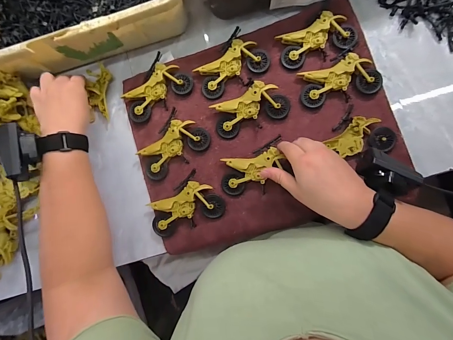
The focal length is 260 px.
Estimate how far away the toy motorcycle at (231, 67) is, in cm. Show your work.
Edge pixels: (204, 96), (256, 43)
True size: about 12.1 cm
Size in the image = sqrt((256 - 204)^2 + (96 - 43)^2) = 74 px
Distance from the camera = focal length * true size / size in the image = 260 * 12.1 / 74 = 42.5 cm
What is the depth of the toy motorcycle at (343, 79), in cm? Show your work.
Edge pixels: (300, 95), (380, 73)
True size: about 12.7 cm
Size in the image = sqrt((380 - 300)^2 + (95 - 73)^2) = 83 px
Distance from the camera = focal length * true size / size in the image = 260 * 12.7 / 83 = 39.8 cm
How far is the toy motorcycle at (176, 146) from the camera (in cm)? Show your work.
Edge pixels: (146, 173), (207, 131)
True size: about 12.0 cm
Size in the image = sqrt((207 - 146)^2 + (173 - 131)^2) = 74 px
Distance from the camera = focal length * true size / size in the image = 260 * 12.0 / 74 = 42.2 cm
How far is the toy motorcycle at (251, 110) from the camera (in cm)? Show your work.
Edge pixels: (216, 129), (289, 101)
True size: about 12.3 cm
Size in the image = sqrt((289 - 216)^2 + (129 - 101)^2) = 78 px
Distance from the camera = focal length * true size / size in the image = 260 * 12.3 / 78 = 41.0 cm
